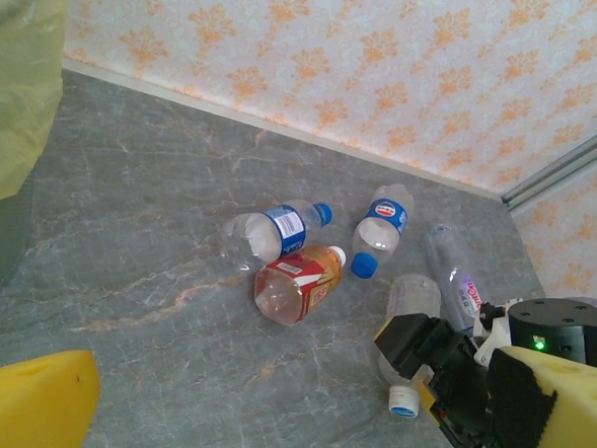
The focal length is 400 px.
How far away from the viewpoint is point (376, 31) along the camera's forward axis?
1.713 feet

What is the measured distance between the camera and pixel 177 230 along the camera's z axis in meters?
0.433

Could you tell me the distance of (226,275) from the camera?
0.435 meters

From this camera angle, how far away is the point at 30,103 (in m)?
0.159

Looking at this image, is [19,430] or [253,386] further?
[253,386]

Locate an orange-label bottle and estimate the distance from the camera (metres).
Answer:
[299,281], 0.388 metres

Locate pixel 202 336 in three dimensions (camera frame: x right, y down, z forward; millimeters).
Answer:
(-95, 110, 389)

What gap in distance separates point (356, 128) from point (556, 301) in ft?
1.417

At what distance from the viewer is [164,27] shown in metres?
0.485

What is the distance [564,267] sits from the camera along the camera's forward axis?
2.529 feet

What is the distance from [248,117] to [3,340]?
1.364 feet

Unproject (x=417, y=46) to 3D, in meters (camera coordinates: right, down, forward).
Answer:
(0.162, -0.243, 0.546)

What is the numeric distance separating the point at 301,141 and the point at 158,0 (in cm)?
26.6

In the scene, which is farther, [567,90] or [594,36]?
[567,90]

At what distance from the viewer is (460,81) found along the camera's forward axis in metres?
0.606

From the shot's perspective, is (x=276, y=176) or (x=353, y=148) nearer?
(x=276, y=176)

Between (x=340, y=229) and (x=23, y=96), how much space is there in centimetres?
44.0

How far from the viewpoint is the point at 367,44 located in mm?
537
